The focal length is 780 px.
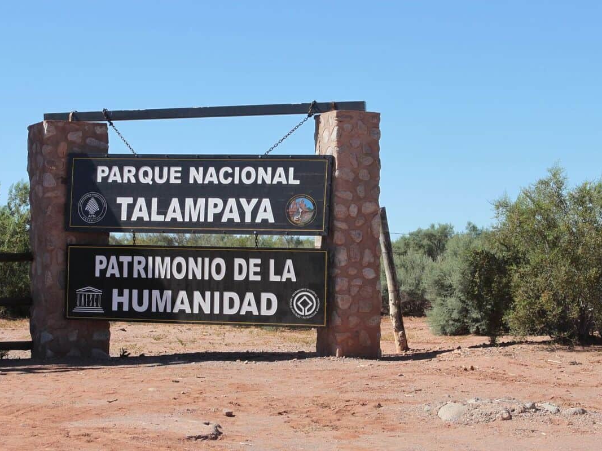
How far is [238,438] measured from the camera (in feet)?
23.8

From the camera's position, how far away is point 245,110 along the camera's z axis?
12999 millimetres

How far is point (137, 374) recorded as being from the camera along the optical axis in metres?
10.9

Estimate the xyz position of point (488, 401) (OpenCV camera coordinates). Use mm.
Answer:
(2042, 1922, 8541)

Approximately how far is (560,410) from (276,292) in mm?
5285

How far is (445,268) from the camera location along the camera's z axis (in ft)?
66.6

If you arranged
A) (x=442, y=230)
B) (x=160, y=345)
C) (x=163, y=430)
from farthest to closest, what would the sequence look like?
(x=442, y=230) > (x=160, y=345) > (x=163, y=430)

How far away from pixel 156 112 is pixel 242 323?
389 centimetres

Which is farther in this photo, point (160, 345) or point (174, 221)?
point (160, 345)

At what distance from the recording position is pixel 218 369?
1139 centimetres

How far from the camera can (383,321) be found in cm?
2438

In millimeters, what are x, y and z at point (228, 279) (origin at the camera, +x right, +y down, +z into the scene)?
(-1175, 870, 12639)

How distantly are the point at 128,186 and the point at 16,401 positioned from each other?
4.98 meters

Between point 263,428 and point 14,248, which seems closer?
point 263,428

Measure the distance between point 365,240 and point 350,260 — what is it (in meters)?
0.41

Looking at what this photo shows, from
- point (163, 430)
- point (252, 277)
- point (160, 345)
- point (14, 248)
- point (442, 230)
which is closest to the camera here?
point (163, 430)

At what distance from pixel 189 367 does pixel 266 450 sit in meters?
4.94

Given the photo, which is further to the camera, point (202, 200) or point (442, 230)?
point (442, 230)

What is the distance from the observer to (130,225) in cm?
1288

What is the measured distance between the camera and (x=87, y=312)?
12902 mm

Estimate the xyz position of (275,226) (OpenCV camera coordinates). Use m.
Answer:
(-0.42, 0.01, 12.54)

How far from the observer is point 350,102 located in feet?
41.8

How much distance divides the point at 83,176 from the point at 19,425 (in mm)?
6214
